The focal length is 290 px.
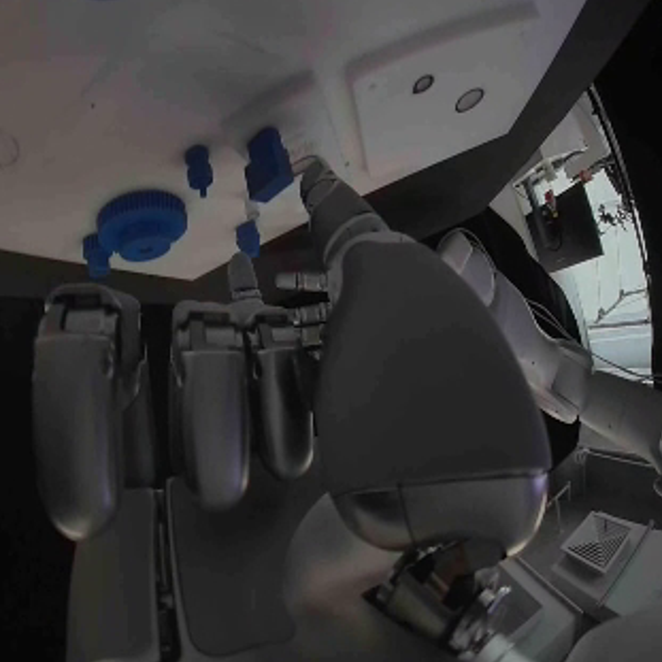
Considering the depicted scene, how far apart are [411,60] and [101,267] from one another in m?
0.217

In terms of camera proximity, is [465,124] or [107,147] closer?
[107,147]

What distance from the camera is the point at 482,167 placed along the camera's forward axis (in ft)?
1.050

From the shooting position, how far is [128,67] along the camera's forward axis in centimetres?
6.6

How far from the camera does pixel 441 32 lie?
0.100 metres

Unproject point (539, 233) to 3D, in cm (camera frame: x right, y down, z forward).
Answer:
(131.2, -43.7, 146.9)

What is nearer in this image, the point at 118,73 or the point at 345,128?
the point at 118,73

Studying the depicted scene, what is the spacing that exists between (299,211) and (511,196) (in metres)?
1.743

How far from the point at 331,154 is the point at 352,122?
23mm

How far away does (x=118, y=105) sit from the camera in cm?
7.9

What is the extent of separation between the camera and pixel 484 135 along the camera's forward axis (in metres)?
0.222

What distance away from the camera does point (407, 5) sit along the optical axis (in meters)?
0.085

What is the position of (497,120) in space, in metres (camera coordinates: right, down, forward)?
(0.151, -0.142, 0.199)

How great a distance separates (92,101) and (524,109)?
0.325 metres

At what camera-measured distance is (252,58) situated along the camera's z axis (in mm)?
90

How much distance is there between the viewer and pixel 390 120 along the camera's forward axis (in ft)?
0.511

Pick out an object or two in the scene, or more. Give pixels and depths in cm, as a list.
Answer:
- small blue block (267,158): 12.2 cm

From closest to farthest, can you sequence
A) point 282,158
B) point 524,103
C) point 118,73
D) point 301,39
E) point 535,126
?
point 118,73 < point 301,39 < point 282,158 < point 524,103 < point 535,126
